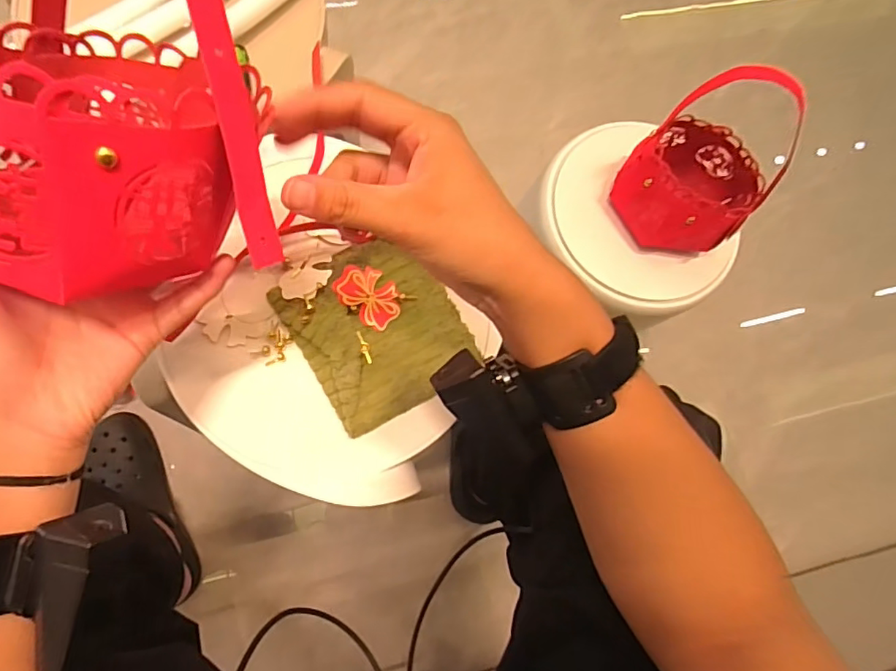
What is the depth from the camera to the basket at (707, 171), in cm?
51.5
